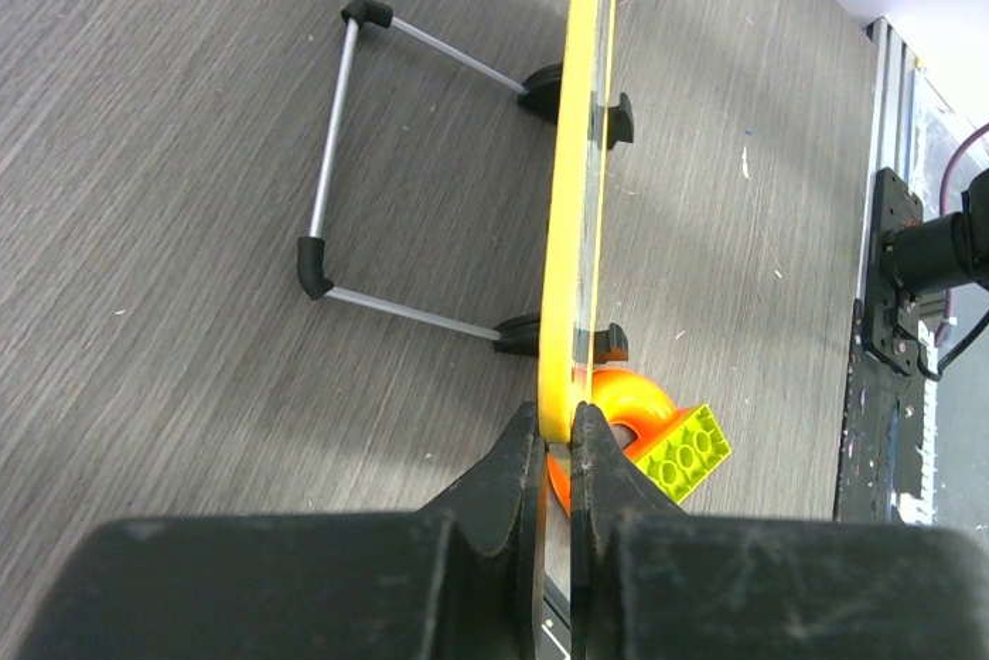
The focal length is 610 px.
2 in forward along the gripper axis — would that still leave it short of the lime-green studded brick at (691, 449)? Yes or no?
Yes

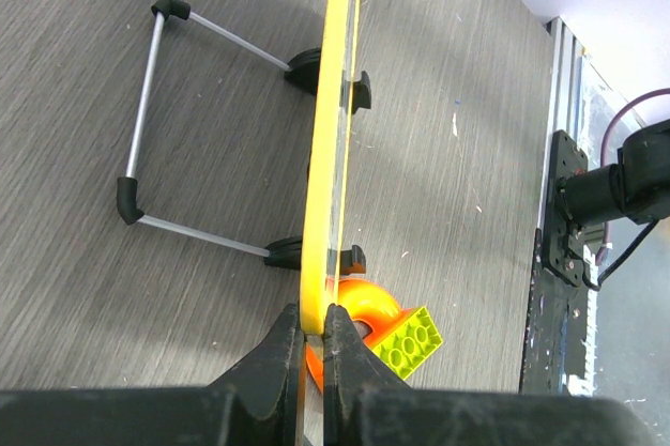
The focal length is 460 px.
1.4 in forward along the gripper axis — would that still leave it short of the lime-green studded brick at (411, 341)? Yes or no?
Yes

